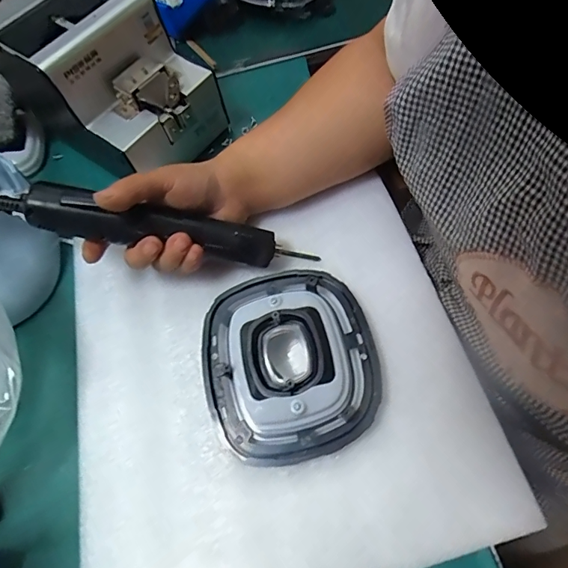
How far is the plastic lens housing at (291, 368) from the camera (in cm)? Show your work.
Edge pixels: (291, 270), (291, 463)
True size ~ 15.0 cm
Size in pixels = 463 - 270 = 193 px
Focal length ~ 430 px
Depth = focal length * true size / size in pixels = 430 * 15.0 / 193 = 33.4 cm
